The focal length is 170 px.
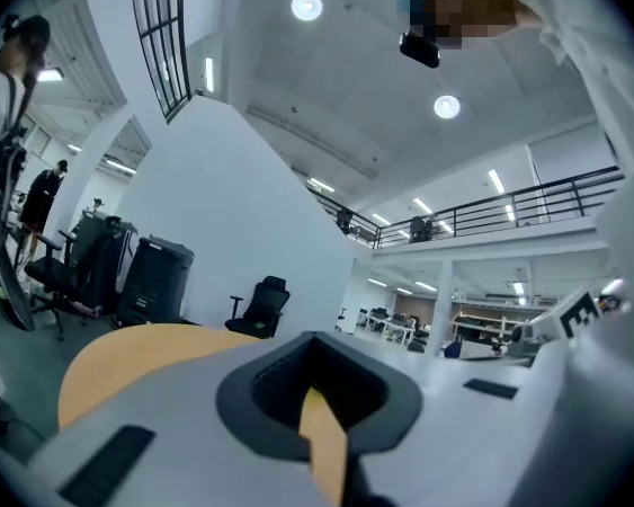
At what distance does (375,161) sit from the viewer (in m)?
4.903

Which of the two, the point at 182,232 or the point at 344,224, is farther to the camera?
the point at 344,224

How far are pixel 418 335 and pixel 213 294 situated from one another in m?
7.550

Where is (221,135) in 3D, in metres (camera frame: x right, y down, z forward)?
(-1.440, -1.769, 2.039)

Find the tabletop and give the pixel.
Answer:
(125, 354)

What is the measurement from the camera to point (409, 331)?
5.979 metres

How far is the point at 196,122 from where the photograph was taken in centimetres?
186.1

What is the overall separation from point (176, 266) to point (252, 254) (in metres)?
0.996

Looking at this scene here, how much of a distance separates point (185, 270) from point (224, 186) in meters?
1.264

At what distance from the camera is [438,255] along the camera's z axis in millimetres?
2966

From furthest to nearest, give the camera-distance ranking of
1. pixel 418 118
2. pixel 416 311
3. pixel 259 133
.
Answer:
pixel 416 311
pixel 259 133
pixel 418 118

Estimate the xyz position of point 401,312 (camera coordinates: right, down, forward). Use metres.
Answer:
(3.922, 2.767, 7.230)

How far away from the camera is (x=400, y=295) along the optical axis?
7495 millimetres

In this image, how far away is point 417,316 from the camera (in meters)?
6.570

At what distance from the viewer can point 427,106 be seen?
2.830 metres

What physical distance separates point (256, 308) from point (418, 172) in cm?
514.2

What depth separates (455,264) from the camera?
2.760 m
